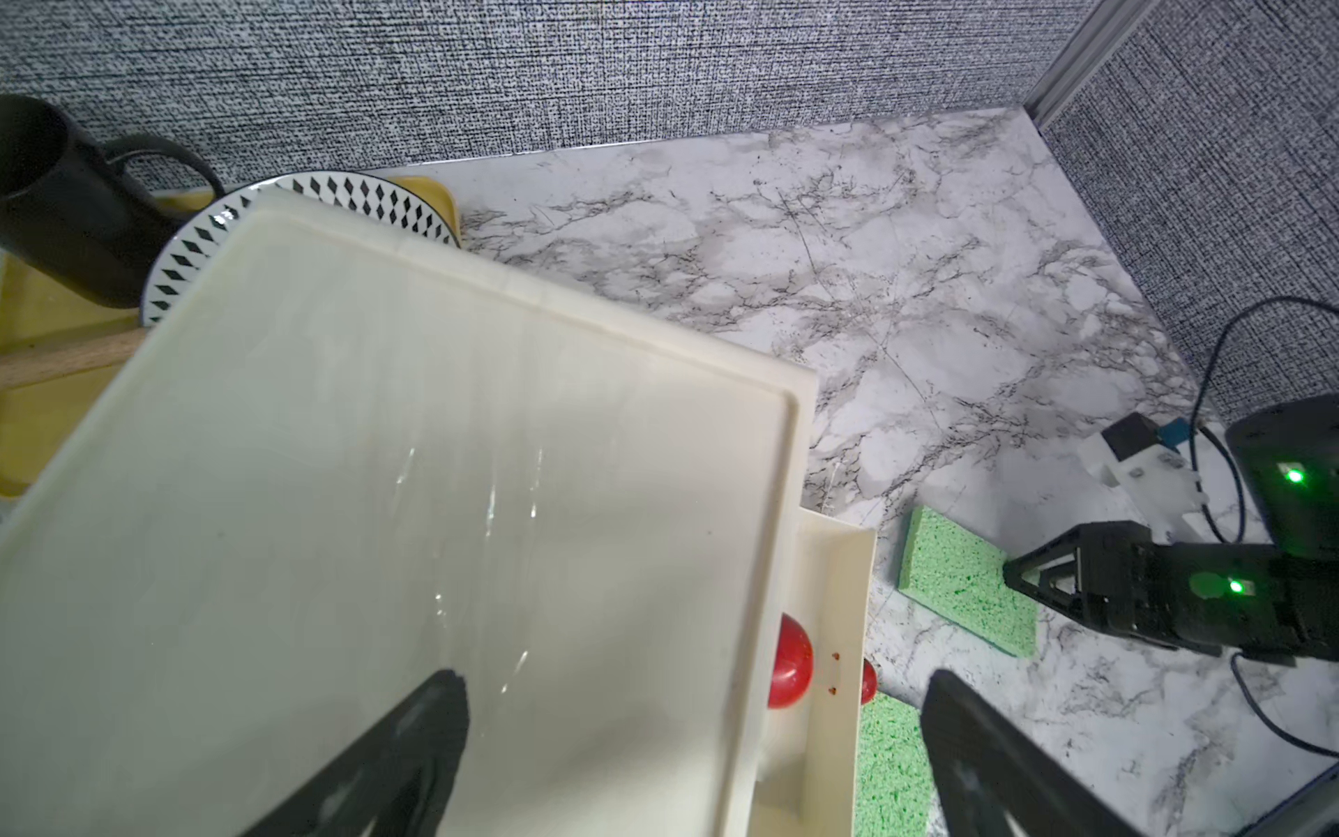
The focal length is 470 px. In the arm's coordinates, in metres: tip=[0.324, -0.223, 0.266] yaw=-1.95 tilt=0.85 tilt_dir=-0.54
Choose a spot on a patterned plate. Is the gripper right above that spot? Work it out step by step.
Patterned plate: pixel (351, 190)
Where the gripper would land: (662, 674)
Offset right in the picture ≈ -0.224 m
Offset up in the picture ≈ 0.307 m
Picture right, in the arm's axes = (cos(yaw), sin(yaw)) = (cos(-1.95), sin(-1.95)) = (-0.370, -0.929)
Picture up, in the arm's axes = (-sin(yaw), cos(yaw)) = (0.929, -0.370)
Move = offset right * picture right + offset up * picture up = -0.224 * (-0.370, -0.929) + 0.307 * (0.929, -0.370) = (0.368, 0.095) m
New position = tip + move = (0.324, -0.223) + (0.368, 0.095) = (0.692, -0.128) m
Distance to move = sqrt(0.368^2 + 0.095^2) = 0.380 m
Lined up (within 0.02 m)? 0.380 >= 0.02, so no
